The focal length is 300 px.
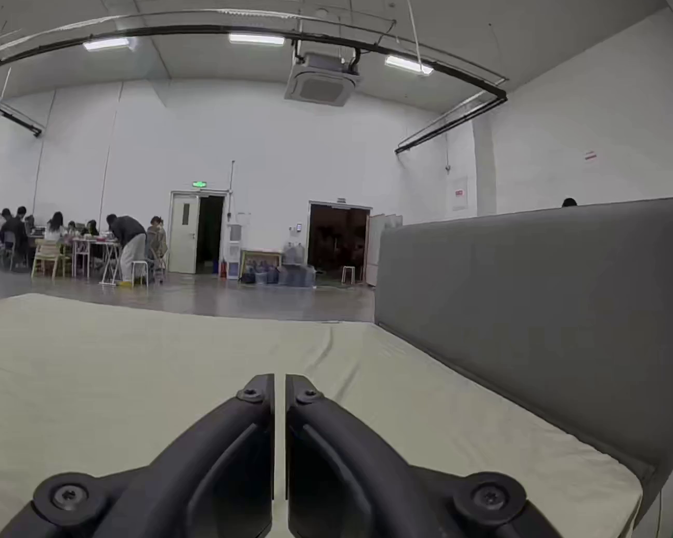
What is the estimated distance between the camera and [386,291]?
4.863 feet

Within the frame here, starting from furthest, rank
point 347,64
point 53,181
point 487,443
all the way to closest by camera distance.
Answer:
point 53,181, point 347,64, point 487,443

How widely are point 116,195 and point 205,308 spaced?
5001 millimetres

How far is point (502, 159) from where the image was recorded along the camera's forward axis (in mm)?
7129

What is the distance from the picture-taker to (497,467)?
0.435 m

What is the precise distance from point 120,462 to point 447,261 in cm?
107.3

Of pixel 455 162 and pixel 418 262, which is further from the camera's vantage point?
pixel 455 162

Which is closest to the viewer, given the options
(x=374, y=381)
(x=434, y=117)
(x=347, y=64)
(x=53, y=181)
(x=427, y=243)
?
(x=374, y=381)

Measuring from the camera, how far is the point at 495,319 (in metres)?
0.789

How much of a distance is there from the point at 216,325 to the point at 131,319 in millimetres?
396

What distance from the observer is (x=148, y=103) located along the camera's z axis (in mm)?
5873

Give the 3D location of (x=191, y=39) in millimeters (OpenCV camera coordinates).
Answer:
(-2926, -5048, 4566)

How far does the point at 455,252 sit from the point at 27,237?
657.8cm

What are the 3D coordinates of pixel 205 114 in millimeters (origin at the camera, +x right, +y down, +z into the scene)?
(-3255, -4027, 6388)

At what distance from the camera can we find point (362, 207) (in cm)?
782.2

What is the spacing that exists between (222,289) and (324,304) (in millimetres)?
1988

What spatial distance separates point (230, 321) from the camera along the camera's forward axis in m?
1.340

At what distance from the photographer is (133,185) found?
237.37 inches

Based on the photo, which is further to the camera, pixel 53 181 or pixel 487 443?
pixel 53 181

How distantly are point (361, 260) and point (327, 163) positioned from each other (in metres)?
2.798

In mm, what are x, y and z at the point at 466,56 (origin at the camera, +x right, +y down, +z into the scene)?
(3128, -4493, 5073)

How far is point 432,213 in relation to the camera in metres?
8.463

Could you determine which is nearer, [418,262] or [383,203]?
[418,262]
